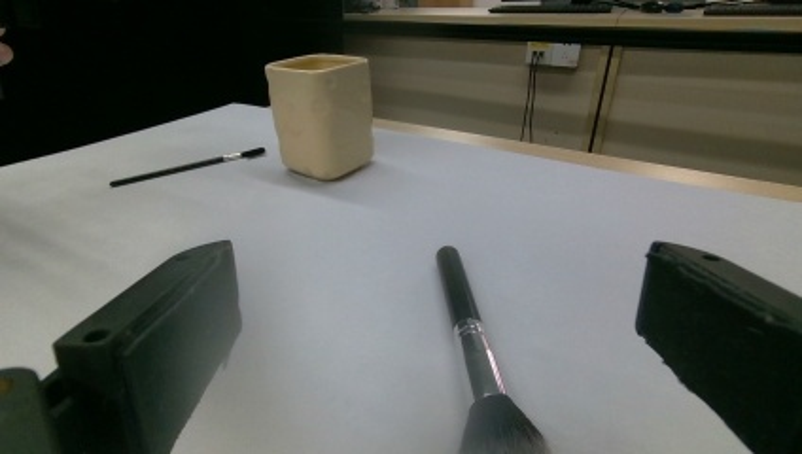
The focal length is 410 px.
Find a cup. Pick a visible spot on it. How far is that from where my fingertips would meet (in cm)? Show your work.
Where the fingertips would meet: at (432, 250), depth ≈ 11.2 cm
Cup: at (322, 114), depth ≈ 37.5 cm
Ahead = object depth - fingertip depth = 37.5 - 11.2 = 26.3 cm
Right of the fingertips ≈ -8.0 cm
Down from the fingertips ≈ -10.9 cm
Straight-line distance = √(ahead² + right² + down²) = √(26.3² + (-8.0)² + (-10.9)²) = 29.6 cm
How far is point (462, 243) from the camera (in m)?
0.315
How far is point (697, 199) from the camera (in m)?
0.364
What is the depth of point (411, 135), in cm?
53.8
